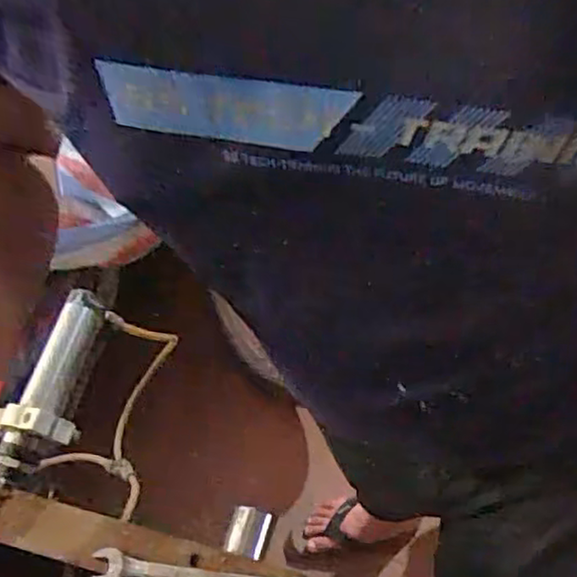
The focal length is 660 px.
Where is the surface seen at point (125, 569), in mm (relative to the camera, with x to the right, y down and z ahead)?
(-151, 261, 592)

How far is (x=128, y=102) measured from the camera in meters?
0.275

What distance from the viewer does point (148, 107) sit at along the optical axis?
273mm

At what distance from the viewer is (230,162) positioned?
0.909ft

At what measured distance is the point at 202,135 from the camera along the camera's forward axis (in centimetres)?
27.4

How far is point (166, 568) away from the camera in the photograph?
1.930ft

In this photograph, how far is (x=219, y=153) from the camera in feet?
0.906

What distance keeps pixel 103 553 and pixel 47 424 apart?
0.424ft

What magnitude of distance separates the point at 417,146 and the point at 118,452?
2.270 feet

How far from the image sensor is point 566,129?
220 mm

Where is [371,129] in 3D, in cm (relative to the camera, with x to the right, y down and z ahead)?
(3.0, -5.2, 24.6)

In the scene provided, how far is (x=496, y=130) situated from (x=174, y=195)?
13.6 cm

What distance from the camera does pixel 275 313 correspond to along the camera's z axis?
1.179 feet

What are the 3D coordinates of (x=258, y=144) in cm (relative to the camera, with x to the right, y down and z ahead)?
(-0.9, -5.0, 26.9)

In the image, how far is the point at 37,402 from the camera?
612 mm

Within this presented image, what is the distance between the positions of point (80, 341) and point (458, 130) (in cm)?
52.0

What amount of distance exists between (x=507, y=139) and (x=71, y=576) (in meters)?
0.608
